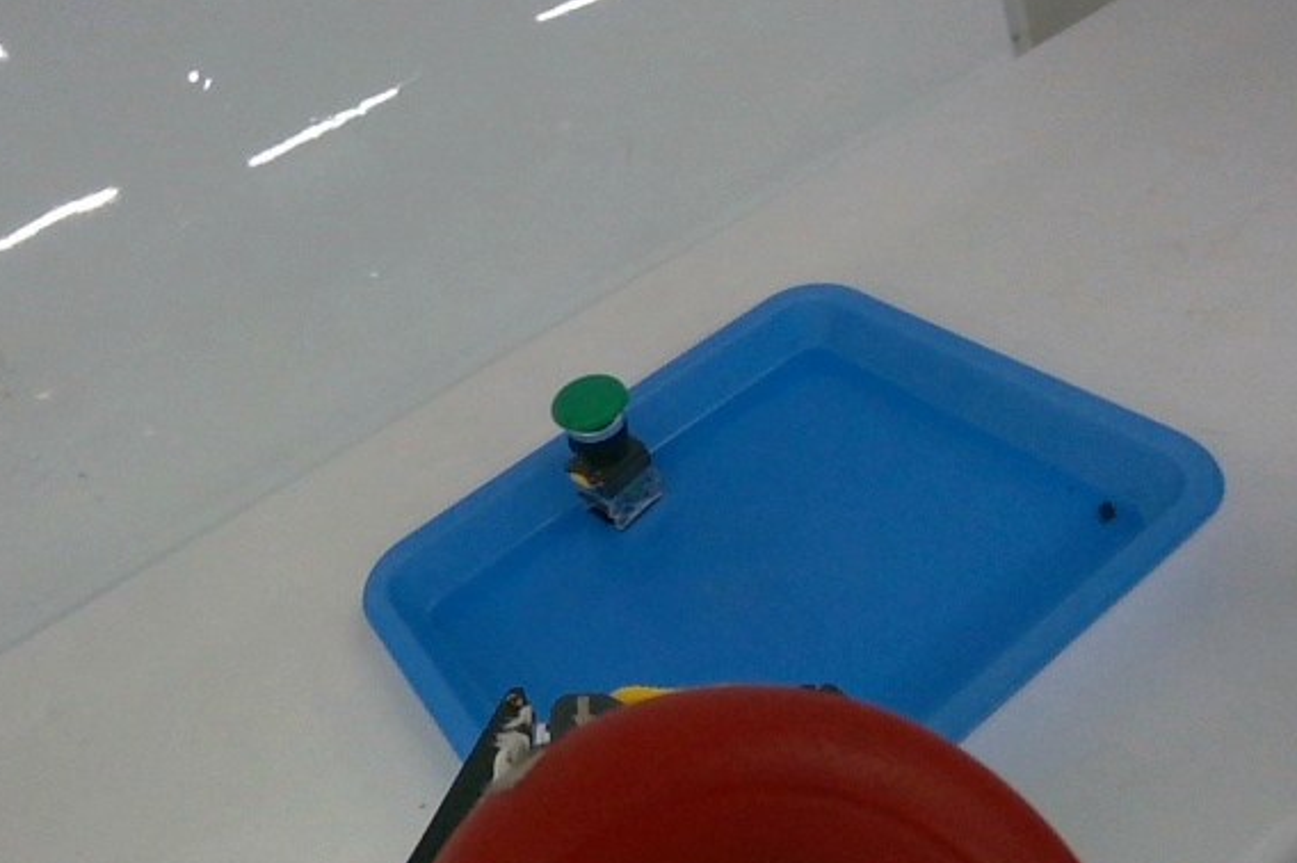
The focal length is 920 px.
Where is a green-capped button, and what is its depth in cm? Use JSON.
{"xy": [592, 402], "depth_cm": 43.8}
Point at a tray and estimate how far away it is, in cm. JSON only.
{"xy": [900, 512], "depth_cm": 44.2}
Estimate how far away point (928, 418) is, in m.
0.481
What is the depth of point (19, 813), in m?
0.459
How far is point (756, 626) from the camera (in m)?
0.417
